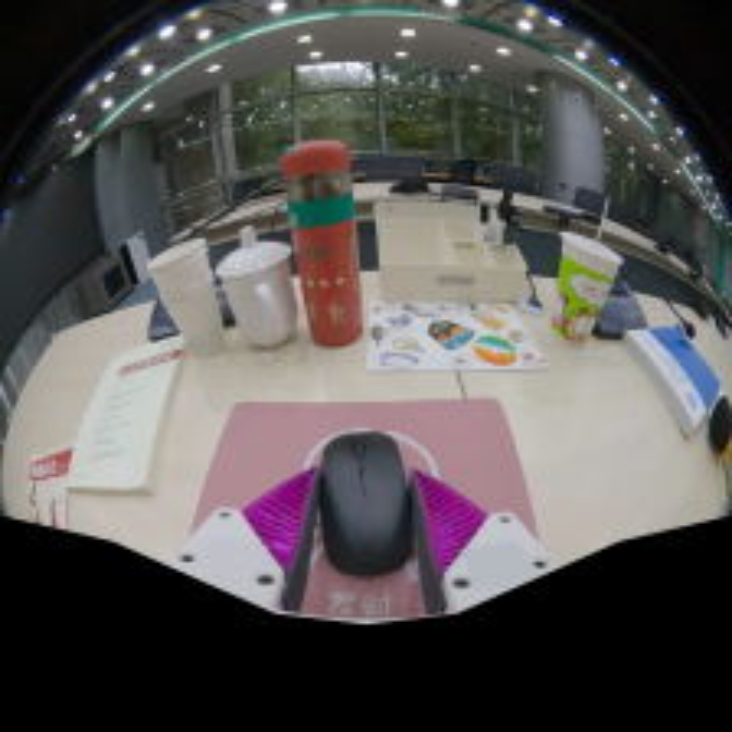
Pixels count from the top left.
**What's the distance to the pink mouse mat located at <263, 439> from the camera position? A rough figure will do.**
23 cm.

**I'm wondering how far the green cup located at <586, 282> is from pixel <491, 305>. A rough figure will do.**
16 cm.

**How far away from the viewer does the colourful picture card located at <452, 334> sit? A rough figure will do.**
33 cm.

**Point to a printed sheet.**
<125, 419>

